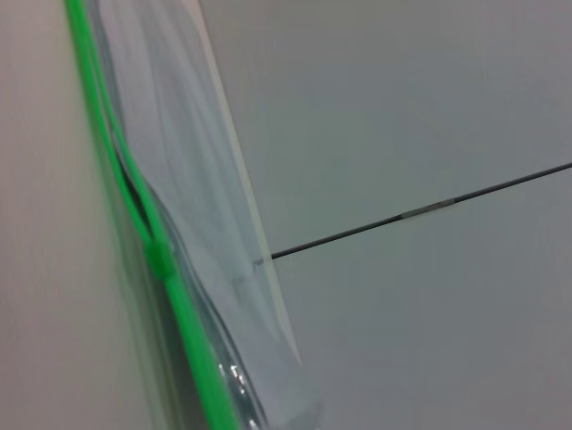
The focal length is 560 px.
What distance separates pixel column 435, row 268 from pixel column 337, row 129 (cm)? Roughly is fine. 14
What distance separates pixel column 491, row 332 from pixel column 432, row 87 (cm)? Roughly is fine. 20
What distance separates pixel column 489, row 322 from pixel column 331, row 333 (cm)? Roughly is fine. 12
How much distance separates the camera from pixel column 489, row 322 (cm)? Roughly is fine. 43
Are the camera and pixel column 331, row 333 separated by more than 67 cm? nope
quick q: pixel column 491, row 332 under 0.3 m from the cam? nope
